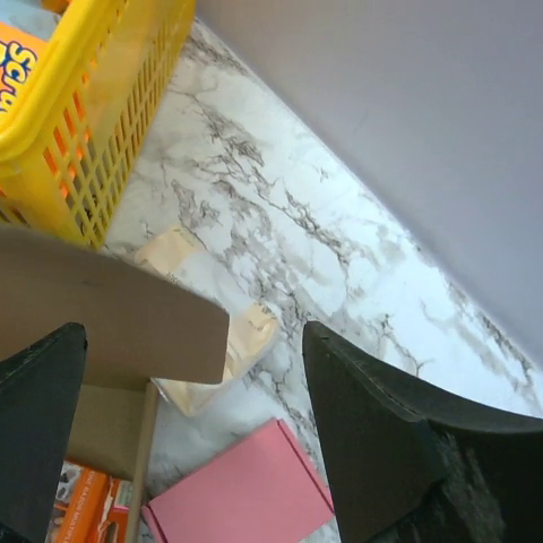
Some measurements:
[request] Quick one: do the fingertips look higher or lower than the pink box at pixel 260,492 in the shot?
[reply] Higher.
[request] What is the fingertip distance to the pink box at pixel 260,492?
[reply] Roughly 9.6 in.
